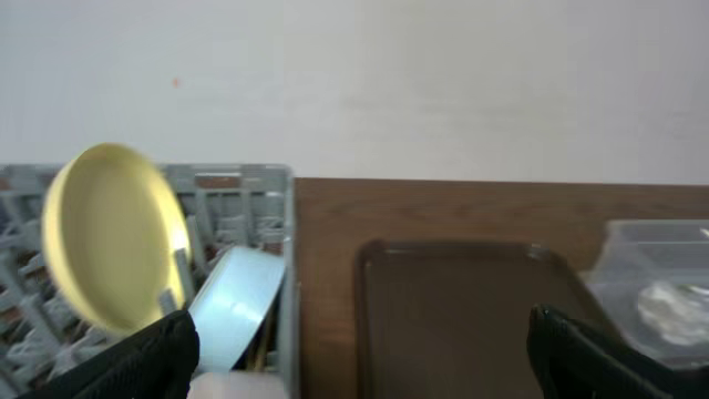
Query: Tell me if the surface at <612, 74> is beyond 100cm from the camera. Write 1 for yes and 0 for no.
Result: 0
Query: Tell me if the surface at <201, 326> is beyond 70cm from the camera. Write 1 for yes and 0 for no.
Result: 0
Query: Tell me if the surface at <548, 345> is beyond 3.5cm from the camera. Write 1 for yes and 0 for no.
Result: 1
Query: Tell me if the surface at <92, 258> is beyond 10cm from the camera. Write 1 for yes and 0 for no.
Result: 1
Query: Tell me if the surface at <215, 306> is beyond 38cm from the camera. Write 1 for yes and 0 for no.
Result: 0
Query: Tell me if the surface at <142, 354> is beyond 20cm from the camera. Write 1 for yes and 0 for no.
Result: 0
